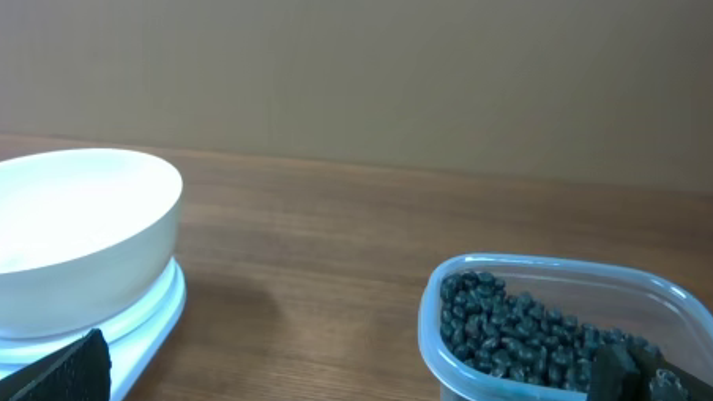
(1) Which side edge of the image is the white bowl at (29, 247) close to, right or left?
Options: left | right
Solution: left
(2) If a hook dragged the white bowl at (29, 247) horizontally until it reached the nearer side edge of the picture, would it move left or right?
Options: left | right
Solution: left
